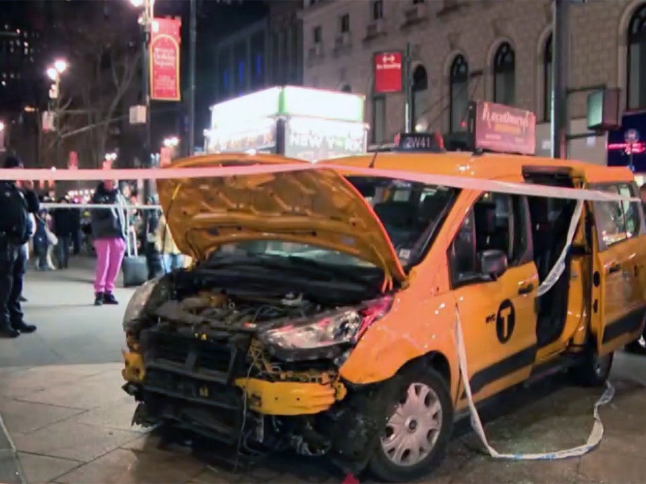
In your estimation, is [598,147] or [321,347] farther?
[598,147]

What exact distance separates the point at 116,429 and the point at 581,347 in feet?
11.8

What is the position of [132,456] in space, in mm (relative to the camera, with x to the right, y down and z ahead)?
(-1212, 1361, 5010)

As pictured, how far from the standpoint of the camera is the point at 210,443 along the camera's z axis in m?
5.12

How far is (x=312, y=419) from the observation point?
14.1 ft

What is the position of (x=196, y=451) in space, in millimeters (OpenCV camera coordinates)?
(-809, 1337, 5033)

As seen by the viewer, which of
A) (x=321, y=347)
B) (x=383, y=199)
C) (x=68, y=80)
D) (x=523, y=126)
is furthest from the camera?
(x=68, y=80)

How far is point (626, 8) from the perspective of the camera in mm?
22692

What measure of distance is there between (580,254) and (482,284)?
5.12 feet

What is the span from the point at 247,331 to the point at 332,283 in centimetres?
67

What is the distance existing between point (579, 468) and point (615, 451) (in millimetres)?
462

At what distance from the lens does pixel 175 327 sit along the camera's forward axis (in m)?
4.72

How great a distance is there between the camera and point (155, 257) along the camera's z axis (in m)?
13.1

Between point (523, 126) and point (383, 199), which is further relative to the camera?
point (523, 126)

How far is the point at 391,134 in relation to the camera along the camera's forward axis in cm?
3255

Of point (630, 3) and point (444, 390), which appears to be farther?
point (630, 3)

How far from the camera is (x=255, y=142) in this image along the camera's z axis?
13.9 metres

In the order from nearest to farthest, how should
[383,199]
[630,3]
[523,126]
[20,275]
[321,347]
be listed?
1. [321,347]
2. [383,199]
3. [20,275]
4. [523,126]
5. [630,3]

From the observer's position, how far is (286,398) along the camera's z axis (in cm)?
417

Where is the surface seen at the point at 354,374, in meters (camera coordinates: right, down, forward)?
(0.17, 0.70, 4.18)

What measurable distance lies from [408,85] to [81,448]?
61.6 ft

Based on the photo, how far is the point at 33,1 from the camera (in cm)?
4653

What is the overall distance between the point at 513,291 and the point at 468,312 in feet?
1.96
